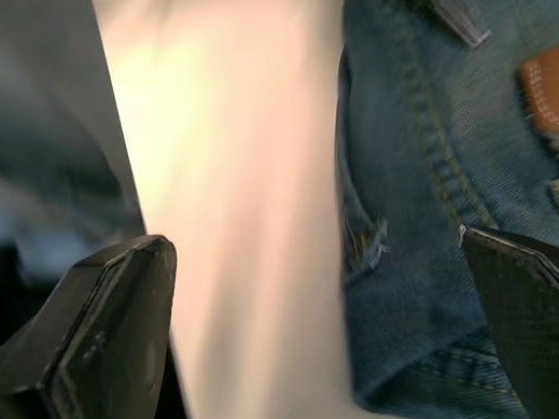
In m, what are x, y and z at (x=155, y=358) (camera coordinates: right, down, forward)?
(-0.024, 0.028, 0.081)

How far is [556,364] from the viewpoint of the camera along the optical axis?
0.067 meters

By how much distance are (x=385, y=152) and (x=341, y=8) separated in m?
0.095

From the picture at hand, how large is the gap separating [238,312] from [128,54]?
0.170 m

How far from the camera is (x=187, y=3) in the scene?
0.245 meters

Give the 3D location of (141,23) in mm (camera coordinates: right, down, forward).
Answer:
(-82, -111, 250)

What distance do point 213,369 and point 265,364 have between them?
2.0 cm

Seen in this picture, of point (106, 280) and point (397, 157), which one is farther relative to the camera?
point (397, 157)

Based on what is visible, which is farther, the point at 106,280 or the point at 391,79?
the point at 391,79

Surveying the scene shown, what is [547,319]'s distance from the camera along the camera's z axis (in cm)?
6.9

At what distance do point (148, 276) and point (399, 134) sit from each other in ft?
0.422

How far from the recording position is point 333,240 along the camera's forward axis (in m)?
0.176

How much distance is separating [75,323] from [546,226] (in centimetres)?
13.4

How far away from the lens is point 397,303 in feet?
0.457

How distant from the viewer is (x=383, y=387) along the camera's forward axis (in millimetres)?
140

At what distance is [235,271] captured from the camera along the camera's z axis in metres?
0.175

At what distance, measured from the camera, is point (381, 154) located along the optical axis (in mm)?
175

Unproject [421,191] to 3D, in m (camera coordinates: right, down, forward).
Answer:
(0.052, -0.007, 0.151)

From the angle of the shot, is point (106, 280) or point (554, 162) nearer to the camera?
point (106, 280)

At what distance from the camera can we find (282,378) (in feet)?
0.504

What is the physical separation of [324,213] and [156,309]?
0.111m
